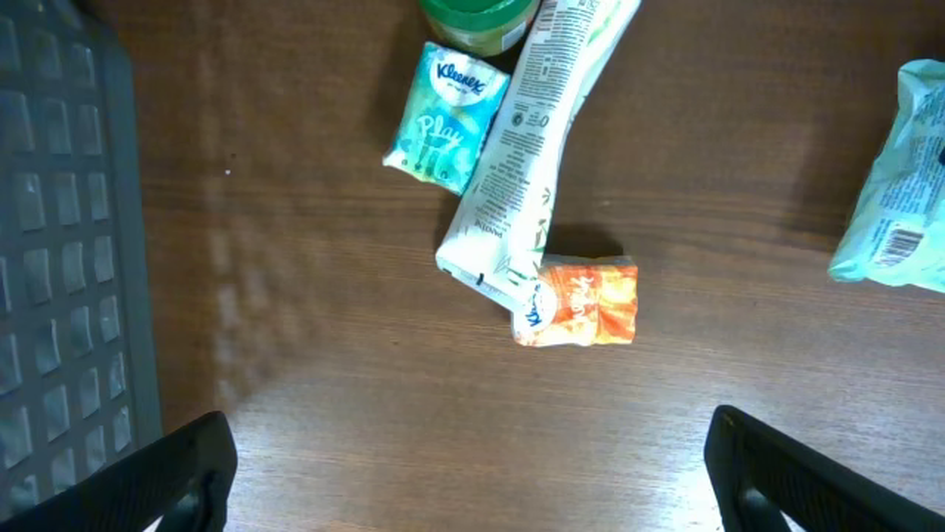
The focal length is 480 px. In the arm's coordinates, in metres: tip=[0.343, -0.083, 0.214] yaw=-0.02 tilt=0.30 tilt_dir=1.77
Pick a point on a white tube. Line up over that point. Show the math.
White tube: at (490, 251)
Spot straight below the gripper: (494, 273)
Error right in the image ≈ -0.002 m
Error up in the image ≈ 0.013 m
Image right, in the arm's axes = (cos(yaw), sin(yaw)) = (cos(-0.02), sin(-0.02)) = (1.000, -0.020)
Image up, in the arm's axes = (-sin(yaw), cos(yaw)) = (0.020, 1.000)
Move = error right * image right + error up * image up = -0.002 * (1.000, -0.020) + 0.013 * (0.020, 1.000) = (-0.002, 0.013) m
Target = tip + move = (0.343, -0.083) + (-0.002, 0.013) = (0.341, -0.070) m
Distance to move = sqrt((-0.002)^2 + 0.013^2) = 0.013 m
Lined up to begin with (within 0.02 m)? 0.013 < 0.02, so yes
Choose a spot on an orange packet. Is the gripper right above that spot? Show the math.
Orange packet: at (582, 311)
Spot straight below the gripper: (494, 273)
Error right in the image ≈ 0.053 m
Error up in the image ≈ -0.024 m
Image right, in the arm's axes = (cos(yaw), sin(yaw)) = (cos(-0.02), sin(-0.02)) = (1.000, -0.020)
Image up, in the arm's axes = (-sin(yaw), cos(yaw)) = (0.020, 1.000)
Move = error right * image right + error up * image up = 0.053 * (1.000, -0.020) + (-0.024) * (0.020, 1.000) = (0.053, -0.025) m
Target = tip + move = (0.343, -0.083) + (0.053, -0.025) = (0.396, -0.108) m
Distance to move = sqrt(0.053^2 + (-0.025)^2) = 0.059 m
Lined up (within 0.02 m)? 0.059 >= 0.02, so no
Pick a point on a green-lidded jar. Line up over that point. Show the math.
Green-lidded jar: at (480, 24)
Spot straight below the gripper: (494, 273)
Error right in the image ≈ -0.007 m
Error up in the image ≈ 0.125 m
Image right, in the arm's axes = (cos(yaw), sin(yaw)) = (cos(-0.02), sin(-0.02)) = (1.000, -0.020)
Image up, in the arm's axes = (-sin(yaw), cos(yaw)) = (0.020, 1.000)
Move = error right * image right + error up * image up = -0.007 * (1.000, -0.020) + 0.125 * (0.020, 1.000) = (-0.005, 0.125) m
Target = tip + move = (0.343, -0.083) + (-0.005, 0.125) = (0.338, 0.042) m
Distance to move = sqrt((-0.005)^2 + 0.125^2) = 0.125 m
Lined up to begin with (within 0.02 m)? 0.125 >= 0.02, so no
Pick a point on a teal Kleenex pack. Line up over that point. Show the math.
Teal Kleenex pack: at (458, 89)
Spot straight below the gripper: (494, 273)
Error right in the image ≈ -0.022 m
Error up in the image ≈ 0.104 m
Image right, in the arm's axes = (cos(yaw), sin(yaw)) = (cos(-0.02), sin(-0.02)) = (1.000, -0.020)
Image up, in the arm's axes = (-sin(yaw), cos(yaw)) = (0.020, 1.000)
Move = error right * image right + error up * image up = -0.022 * (1.000, -0.020) + 0.104 * (0.020, 1.000) = (-0.020, 0.104) m
Target = tip + move = (0.343, -0.083) + (-0.020, 0.104) = (0.323, 0.021) m
Distance to move = sqrt((-0.020)^2 + 0.104^2) = 0.106 m
Lined up to begin with (within 0.02 m)? 0.106 >= 0.02, so no
